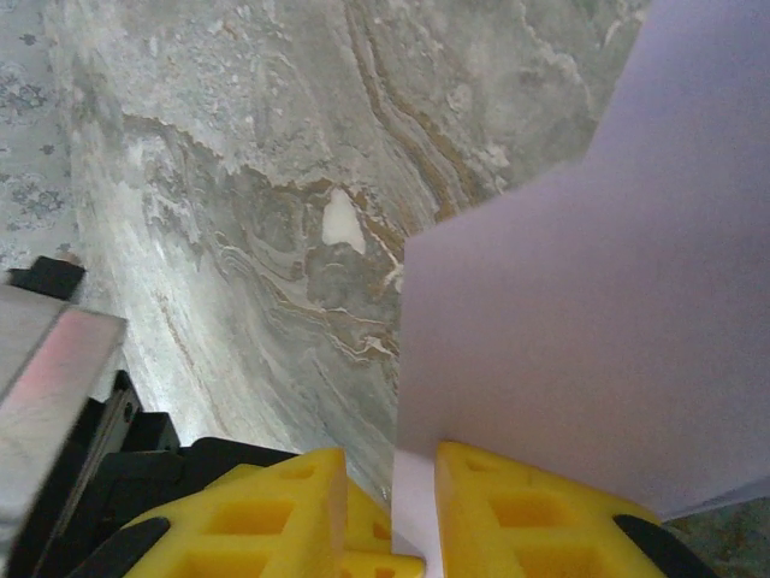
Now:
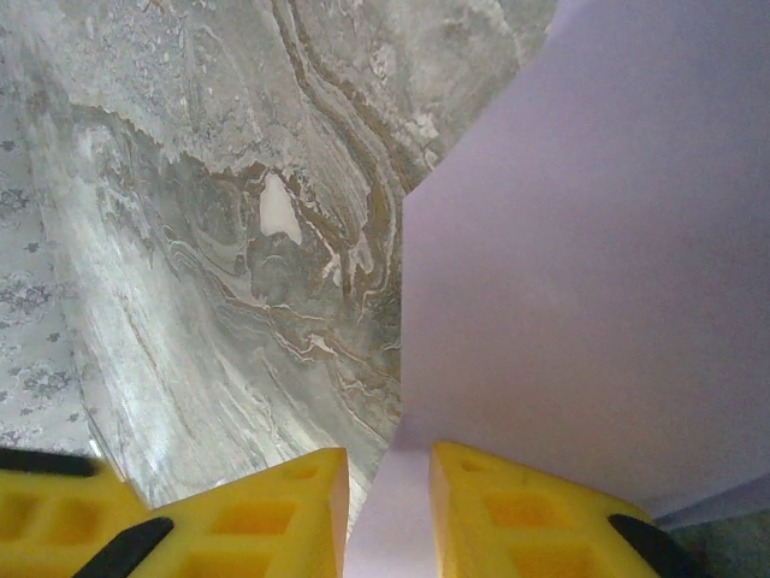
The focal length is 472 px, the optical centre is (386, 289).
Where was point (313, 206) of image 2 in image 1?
[379, 220]
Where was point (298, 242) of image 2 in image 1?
[361, 252]
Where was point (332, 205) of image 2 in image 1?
[399, 220]
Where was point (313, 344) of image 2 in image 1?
[369, 346]
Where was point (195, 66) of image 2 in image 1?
[265, 89]
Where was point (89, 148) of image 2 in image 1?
[139, 156]
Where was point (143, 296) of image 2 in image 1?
[186, 298]
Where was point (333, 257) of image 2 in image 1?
[397, 266]
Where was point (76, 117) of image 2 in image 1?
[127, 127]
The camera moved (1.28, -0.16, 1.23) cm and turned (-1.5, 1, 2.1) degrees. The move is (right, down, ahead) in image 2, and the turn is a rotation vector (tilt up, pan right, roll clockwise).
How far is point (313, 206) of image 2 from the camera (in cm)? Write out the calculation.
Match in image 1: (379, 220)
Lens distortion: small
Corrected for the turn = (379, 220) rotated by (1.5, -1, -2.1) degrees = (368, 208)
Shift in x = 368 - 313 = 55 px
Pixels from centre = 368 - 386 = -18 px
Depth = (focal length * move right - pixels from centre * move ahead) / shift = (472 * 1.28 - (-18) * 1.23) / 55 = (604.16 - (-22.14)) / 55 = 626.3 / 55 = 11.4 cm
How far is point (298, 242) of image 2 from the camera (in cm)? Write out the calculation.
Match in image 1: (361, 252)
Lens distortion: small
Corrected for the turn = (361, 252) rotated by (1.5, -1, -2.1) degrees = (351, 241)
Shift in x = 351 - 298 = 53 px
Pixels from centre = 351 - 386 = -35 px
Depth = (focal length * move right - pixels from centre * move ahead) / shift = (472 * 1.28 - (-35) * 1.23) / 53 = (604.16 - (-43.05)) / 53 = 647.21 / 53 = 12.2 cm
